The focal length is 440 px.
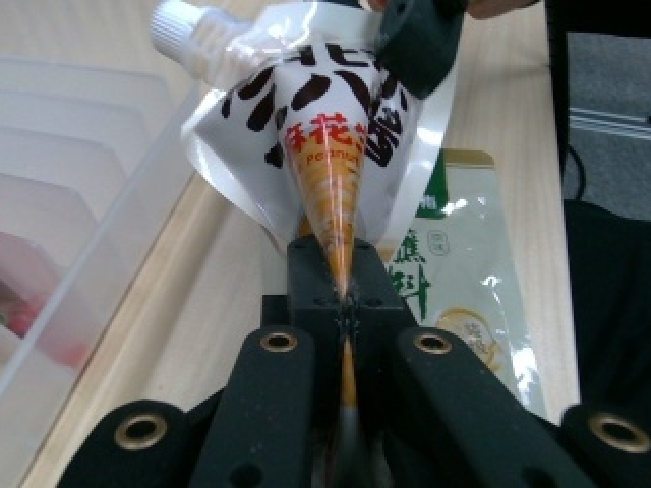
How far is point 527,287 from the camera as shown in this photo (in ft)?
0.685

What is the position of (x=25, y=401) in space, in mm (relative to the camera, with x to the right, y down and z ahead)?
(-101, 53, 140)

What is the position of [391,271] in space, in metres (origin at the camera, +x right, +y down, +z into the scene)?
(0.029, 0.012, 0.204)

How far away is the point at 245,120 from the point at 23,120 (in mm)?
175

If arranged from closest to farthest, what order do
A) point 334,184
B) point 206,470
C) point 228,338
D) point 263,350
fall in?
1. point 206,470
2. point 263,350
3. point 334,184
4. point 228,338

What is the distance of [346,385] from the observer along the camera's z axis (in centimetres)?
7.9

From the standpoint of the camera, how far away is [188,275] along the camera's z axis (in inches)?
8.29

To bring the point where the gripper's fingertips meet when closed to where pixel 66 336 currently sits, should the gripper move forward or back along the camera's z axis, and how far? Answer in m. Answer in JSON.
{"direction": "forward", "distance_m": 0.042}

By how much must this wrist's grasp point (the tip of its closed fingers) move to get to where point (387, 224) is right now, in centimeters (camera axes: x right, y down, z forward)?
(1.8, -1.3, 2.1)

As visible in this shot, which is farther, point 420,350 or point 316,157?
point 316,157

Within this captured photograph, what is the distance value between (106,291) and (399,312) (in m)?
0.143

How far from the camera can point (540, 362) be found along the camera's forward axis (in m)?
0.186

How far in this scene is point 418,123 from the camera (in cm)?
14.2

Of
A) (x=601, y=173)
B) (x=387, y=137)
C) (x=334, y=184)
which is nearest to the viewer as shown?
(x=334, y=184)

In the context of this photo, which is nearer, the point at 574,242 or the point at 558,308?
the point at 558,308

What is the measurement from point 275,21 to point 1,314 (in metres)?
0.141

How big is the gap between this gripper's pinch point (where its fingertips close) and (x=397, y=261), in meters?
0.100

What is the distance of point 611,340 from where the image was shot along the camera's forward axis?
276 mm

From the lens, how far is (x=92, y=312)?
0.171 m

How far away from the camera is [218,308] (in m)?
0.200

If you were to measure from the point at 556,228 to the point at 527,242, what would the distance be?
0.019m

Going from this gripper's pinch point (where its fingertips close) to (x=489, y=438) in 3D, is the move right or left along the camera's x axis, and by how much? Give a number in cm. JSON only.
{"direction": "right", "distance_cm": 1.9}

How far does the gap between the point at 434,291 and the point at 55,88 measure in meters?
0.225

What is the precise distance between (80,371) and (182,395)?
0.146 ft

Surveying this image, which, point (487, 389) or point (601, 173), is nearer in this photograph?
point (487, 389)

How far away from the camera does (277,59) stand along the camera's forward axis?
119 mm

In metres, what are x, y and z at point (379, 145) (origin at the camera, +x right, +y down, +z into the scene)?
(0.015, -0.028, 0.128)
